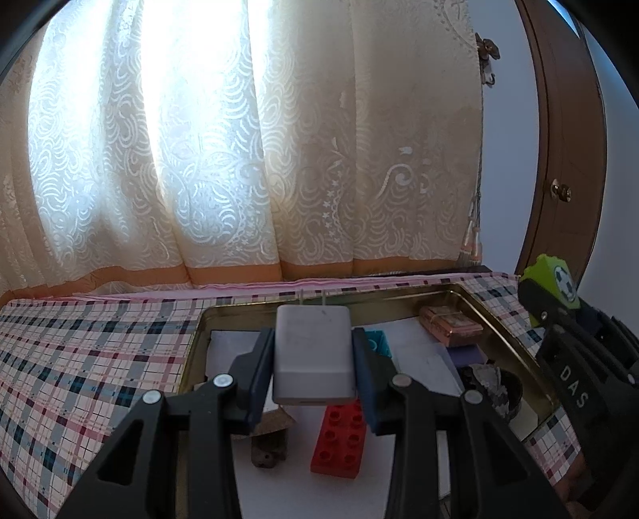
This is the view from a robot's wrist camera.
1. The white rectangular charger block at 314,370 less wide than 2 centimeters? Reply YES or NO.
NO
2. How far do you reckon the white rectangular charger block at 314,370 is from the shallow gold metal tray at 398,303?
18.5 centimeters
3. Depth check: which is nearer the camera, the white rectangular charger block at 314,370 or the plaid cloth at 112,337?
the white rectangular charger block
